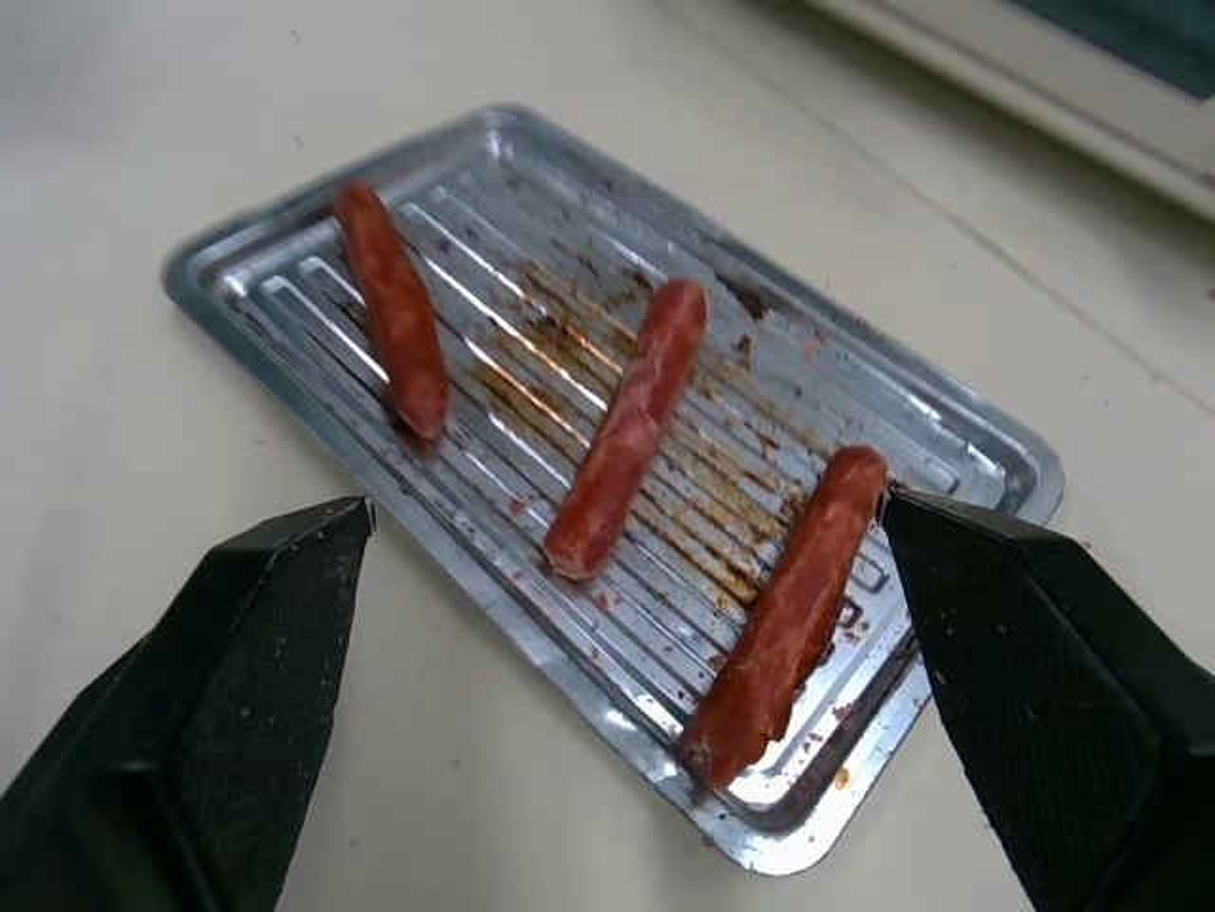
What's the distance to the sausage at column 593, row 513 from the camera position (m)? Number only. 0.184
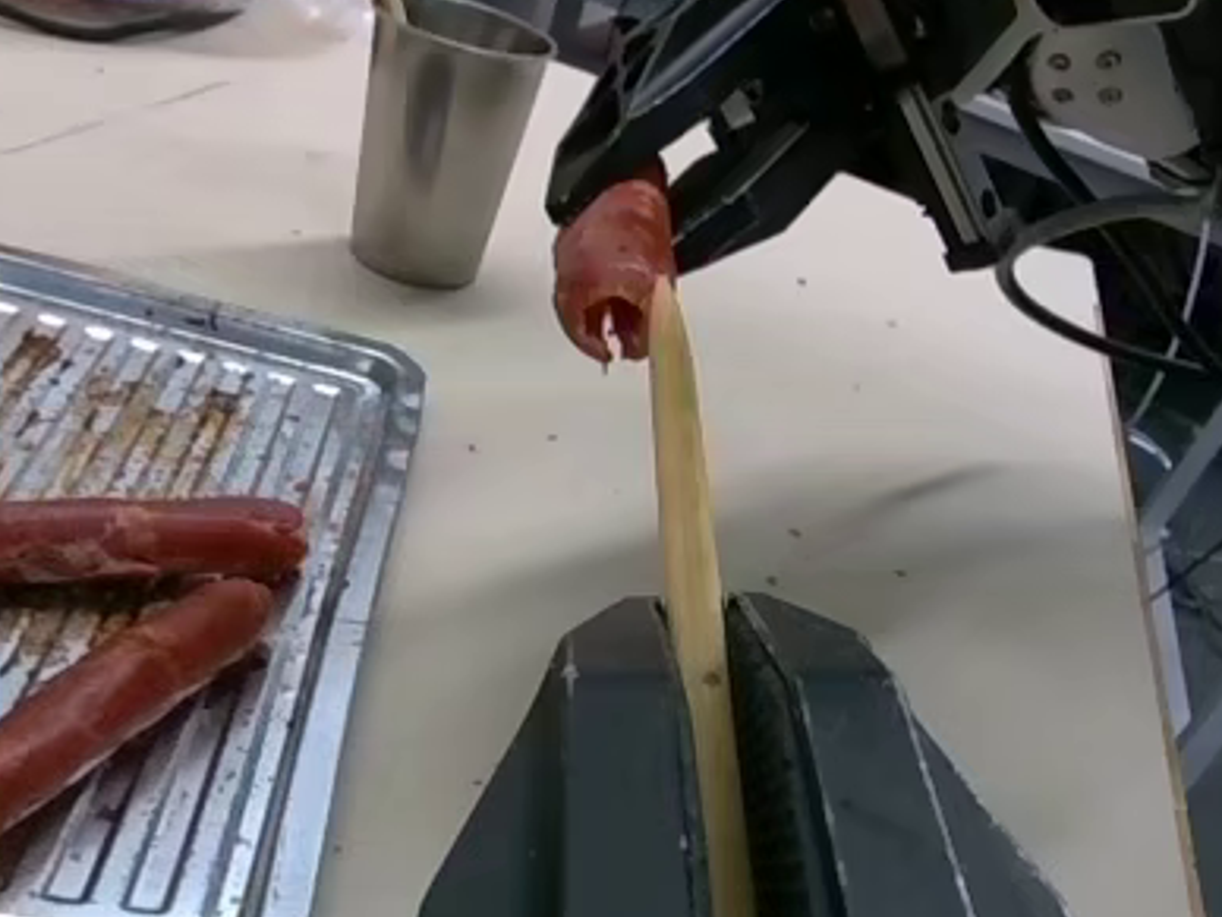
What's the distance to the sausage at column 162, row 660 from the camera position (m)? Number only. 0.220
